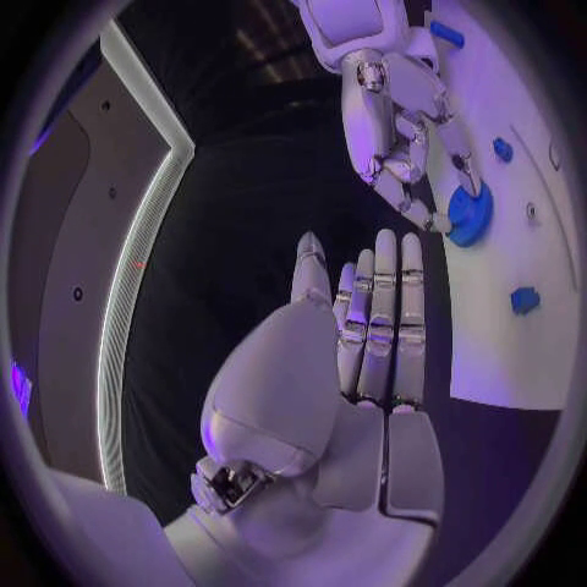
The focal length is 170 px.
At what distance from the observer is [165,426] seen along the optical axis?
2.026 feet

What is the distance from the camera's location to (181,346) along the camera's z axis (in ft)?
2.352

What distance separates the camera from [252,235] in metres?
0.781

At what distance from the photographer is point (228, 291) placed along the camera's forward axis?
2.409 ft

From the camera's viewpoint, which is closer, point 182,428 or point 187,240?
point 182,428

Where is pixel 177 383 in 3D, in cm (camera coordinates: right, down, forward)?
(-59.8, 36.9, 67.0)

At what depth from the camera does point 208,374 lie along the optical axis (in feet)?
2.144

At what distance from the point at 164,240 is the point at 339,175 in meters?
1.211

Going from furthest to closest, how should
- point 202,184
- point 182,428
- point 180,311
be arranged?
point 202,184 → point 180,311 → point 182,428

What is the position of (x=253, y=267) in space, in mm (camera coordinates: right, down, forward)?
(-189, -93, 735)

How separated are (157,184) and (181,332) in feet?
3.511

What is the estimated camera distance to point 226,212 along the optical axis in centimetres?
86.8

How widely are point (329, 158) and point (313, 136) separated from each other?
0.759 feet

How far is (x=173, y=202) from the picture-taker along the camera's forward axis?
3.506ft

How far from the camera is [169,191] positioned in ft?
3.517

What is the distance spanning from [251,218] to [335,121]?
0.823 metres

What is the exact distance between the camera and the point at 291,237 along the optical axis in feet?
2.399

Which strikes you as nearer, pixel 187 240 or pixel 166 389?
pixel 166 389

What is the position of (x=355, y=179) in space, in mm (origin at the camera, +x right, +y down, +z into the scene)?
(305, -466, 744)

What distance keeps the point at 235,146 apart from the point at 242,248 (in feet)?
2.698

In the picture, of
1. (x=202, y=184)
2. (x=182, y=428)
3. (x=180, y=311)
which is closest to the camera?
(x=182, y=428)

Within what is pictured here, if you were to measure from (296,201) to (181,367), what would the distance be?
88.7 centimetres
